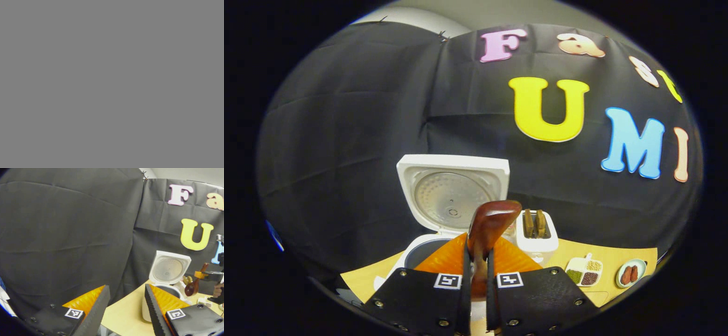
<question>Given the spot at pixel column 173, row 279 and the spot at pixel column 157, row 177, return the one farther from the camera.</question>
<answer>spot at pixel column 157, row 177</answer>
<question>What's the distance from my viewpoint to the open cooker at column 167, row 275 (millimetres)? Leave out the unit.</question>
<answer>653</answer>
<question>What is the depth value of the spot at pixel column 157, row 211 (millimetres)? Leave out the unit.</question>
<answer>1067</answer>
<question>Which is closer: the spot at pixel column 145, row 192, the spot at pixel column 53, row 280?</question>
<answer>spot at pixel column 53, row 280</answer>
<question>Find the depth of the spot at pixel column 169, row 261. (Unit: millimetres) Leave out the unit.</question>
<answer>605</answer>
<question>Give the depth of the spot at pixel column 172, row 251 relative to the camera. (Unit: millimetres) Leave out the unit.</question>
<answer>975</answer>
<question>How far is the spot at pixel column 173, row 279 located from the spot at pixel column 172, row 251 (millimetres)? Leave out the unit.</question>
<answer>464</answer>
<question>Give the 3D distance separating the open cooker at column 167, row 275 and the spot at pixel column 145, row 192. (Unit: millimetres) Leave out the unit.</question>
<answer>1284</answer>
